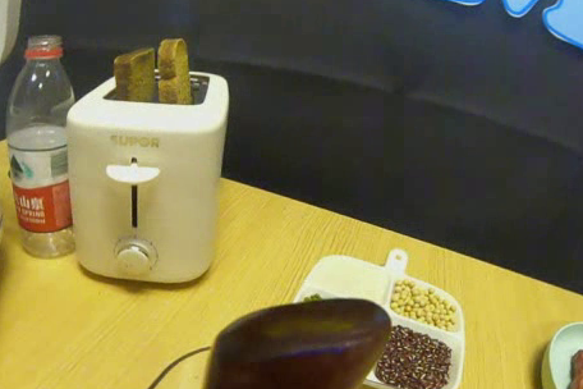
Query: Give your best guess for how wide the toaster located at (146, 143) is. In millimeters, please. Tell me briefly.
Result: In reality, the toaster located at (146, 143) is 113 millimeters wide.
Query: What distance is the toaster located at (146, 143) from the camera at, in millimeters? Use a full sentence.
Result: The range from the camera to the toaster located at (146, 143) is 268 millimeters.
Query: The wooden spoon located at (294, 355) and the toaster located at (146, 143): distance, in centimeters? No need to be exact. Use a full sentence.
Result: Measured in 3D, the distance from the wooden spoon located at (294, 355) to the toaster located at (146, 143) is 24 centimeters.
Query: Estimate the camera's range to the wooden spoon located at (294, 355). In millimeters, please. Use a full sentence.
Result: In this image, the depth of the wooden spoon located at (294, 355) is roughly 60 millimeters.
